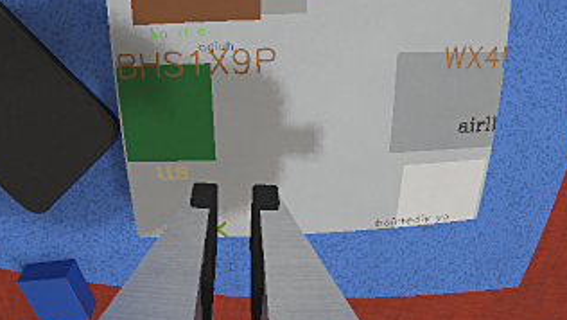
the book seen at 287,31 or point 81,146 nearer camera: the book seen at 287,31
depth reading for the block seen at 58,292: 22.2 centimetres
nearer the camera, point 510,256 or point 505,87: point 505,87
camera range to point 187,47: 16.1 centimetres
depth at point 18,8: 17.2 centimetres
